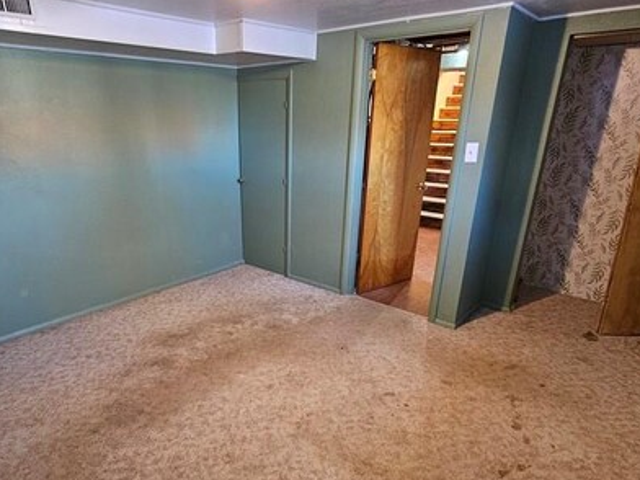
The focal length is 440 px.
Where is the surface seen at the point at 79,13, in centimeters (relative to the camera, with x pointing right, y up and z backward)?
(-138, 127, -256)

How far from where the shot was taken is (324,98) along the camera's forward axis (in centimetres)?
378

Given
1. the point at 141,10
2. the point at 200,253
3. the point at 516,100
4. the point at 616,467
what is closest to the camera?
the point at 616,467

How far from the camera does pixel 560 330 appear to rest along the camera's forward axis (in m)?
3.45

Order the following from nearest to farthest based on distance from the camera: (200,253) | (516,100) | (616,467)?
1. (616,467)
2. (516,100)
3. (200,253)

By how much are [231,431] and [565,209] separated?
3545 mm

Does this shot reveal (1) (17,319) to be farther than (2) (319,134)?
No

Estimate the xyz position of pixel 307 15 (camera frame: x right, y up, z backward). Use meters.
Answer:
(-0.11, 1.41, -3.06)

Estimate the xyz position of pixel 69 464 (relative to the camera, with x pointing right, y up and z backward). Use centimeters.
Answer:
(-117, -104, -182)

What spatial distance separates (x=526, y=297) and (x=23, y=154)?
163 inches

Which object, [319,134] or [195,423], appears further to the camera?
[319,134]

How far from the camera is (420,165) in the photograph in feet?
14.0

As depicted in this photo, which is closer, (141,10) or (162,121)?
(141,10)

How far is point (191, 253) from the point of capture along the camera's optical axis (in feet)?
13.7

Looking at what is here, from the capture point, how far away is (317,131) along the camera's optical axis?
3.87m

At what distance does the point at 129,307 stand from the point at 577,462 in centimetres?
321

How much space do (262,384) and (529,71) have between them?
2806 millimetres

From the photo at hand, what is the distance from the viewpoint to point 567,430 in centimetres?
230

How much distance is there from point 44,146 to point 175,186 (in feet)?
3.69

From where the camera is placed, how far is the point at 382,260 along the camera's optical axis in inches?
166

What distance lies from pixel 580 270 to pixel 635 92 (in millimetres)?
1435

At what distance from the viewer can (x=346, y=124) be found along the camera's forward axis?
3.70m

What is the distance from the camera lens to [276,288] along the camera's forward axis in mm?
4120
